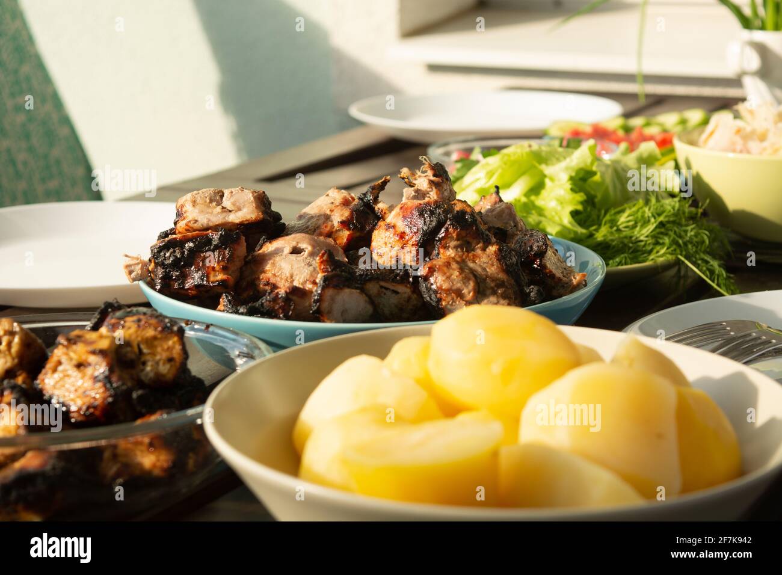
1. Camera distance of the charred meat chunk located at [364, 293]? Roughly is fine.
66 centimeters.
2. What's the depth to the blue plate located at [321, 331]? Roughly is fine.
64 centimeters.
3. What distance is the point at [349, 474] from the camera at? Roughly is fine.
49 centimeters.
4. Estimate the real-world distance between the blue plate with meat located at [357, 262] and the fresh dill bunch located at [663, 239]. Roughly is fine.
24 centimeters.
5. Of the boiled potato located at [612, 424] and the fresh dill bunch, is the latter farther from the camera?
Yes.
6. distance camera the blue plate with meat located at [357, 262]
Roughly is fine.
73 centimeters.
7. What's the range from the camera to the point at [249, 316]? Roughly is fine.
66 centimeters.
